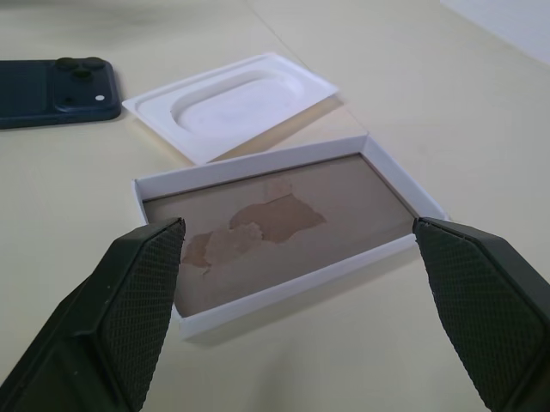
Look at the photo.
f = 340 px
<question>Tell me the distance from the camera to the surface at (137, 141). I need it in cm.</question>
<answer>Maybe 23.8 cm.</answer>
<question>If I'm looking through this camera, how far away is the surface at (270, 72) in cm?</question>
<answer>About 32.2 cm from the camera.</answer>
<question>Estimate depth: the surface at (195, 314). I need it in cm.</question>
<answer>Its depth is about 15.9 cm.</answer>
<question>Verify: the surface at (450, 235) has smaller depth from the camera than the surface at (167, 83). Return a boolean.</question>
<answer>true</answer>
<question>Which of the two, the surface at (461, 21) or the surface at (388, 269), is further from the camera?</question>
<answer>The surface at (461, 21) is deeper.</answer>
